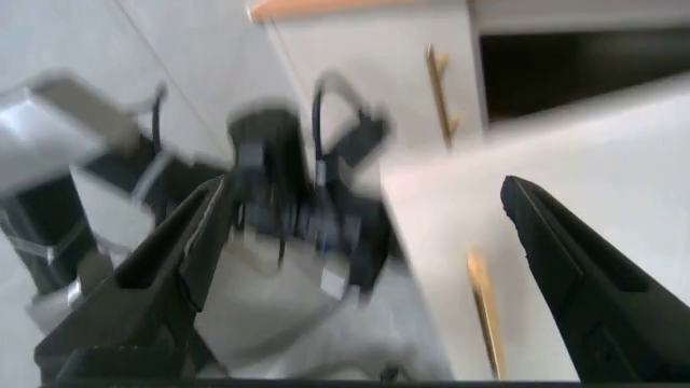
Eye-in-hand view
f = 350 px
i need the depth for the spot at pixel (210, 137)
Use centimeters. 69.1
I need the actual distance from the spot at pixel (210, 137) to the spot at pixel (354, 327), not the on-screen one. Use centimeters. 63.7
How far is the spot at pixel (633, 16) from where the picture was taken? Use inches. 12.2
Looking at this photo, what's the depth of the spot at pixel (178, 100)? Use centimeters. 63.6
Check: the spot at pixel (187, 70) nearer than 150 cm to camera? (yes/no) Yes.
